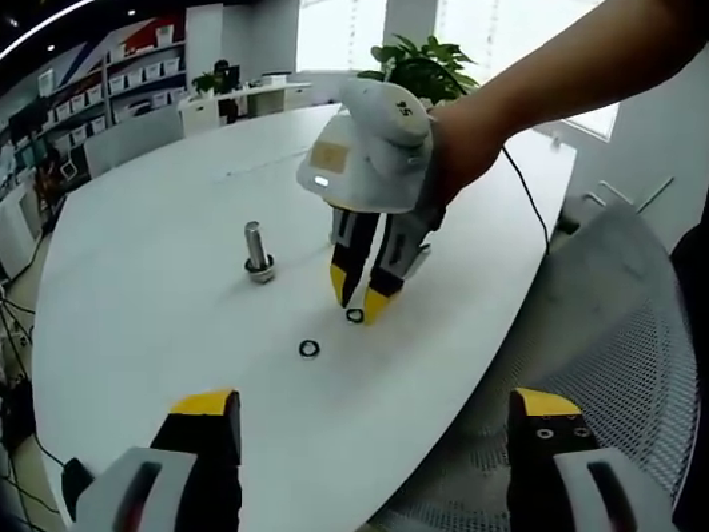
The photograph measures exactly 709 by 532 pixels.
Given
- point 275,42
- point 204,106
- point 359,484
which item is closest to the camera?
point 359,484

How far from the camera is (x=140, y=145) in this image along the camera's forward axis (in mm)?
774

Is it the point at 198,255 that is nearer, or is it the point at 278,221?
the point at 198,255

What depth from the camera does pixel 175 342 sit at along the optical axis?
235 millimetres

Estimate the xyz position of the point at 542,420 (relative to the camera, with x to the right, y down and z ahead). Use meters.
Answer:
(0.066, 0.054, 0.072)

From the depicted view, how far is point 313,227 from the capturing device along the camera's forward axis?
1.304ft

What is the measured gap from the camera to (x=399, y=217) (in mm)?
203

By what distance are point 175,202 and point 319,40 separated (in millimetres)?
4039

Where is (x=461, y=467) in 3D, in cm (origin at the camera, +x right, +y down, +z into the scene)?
(7.9, 15.1, 16.2)

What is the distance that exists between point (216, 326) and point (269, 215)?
0.215 meters

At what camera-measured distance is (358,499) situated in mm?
148

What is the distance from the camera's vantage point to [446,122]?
179 mm

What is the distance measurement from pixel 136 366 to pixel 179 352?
5.4 centimetres

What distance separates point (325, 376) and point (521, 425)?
177mm

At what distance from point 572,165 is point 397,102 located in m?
1.367

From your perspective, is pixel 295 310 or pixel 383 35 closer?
pixel 295 310

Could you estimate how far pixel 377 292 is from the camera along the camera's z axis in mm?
238

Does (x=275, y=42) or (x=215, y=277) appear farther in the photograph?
(x=275, y=42)

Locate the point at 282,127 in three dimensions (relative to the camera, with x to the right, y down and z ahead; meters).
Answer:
(-0.256, -0.487, 0.891)

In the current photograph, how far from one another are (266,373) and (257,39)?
5325 millimetres

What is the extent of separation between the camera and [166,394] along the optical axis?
19.2 centimetres

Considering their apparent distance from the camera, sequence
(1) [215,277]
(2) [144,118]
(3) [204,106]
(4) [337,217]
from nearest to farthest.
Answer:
(4) [337,217] → (1) [215,277] → (2) [144,118] → (3) [204,106]

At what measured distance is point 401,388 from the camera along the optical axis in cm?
22.0
